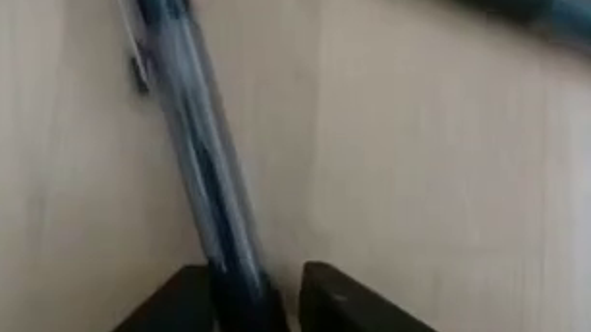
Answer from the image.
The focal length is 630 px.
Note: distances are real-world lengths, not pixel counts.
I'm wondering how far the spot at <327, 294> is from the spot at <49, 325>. Roughly 1.7 inches.
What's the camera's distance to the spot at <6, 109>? Roughly 3.6 inches.
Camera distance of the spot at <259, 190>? Roughly 3.9 inches.
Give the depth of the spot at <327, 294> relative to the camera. Roughly 3.5 inches.
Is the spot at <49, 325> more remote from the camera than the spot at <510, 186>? No.
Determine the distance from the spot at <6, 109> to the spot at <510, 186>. Roughly 3.4 inches.
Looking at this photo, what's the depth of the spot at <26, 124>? Roughly 3.6 inches.
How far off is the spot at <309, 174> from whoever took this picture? Roughly 4.1 inches.
